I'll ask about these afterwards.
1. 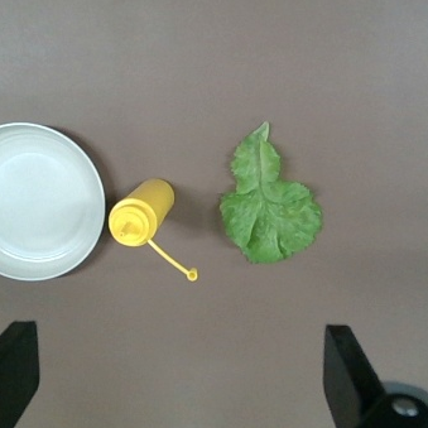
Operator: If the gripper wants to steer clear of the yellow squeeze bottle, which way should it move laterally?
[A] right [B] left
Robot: A
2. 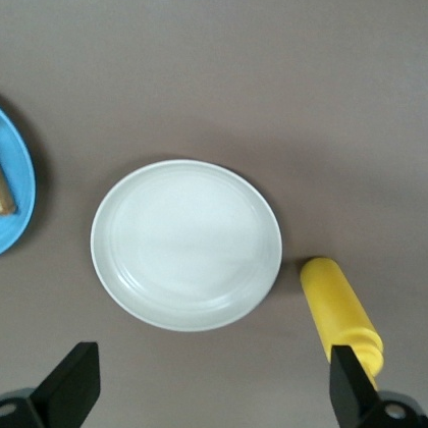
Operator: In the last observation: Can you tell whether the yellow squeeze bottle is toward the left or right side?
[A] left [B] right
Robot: B
